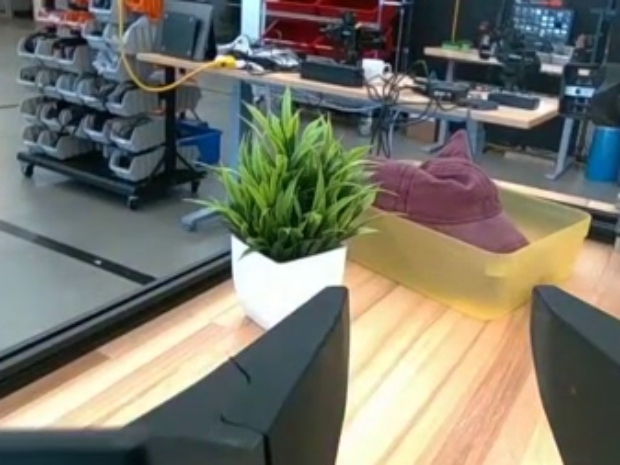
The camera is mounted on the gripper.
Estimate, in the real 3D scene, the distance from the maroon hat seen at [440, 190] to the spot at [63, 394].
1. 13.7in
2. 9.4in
1

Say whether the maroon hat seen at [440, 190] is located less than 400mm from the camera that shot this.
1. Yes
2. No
2

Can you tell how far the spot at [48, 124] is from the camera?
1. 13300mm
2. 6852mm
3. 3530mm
3

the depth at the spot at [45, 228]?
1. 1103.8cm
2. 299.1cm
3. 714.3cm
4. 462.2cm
2

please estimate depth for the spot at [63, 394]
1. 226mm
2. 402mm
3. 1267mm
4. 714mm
2

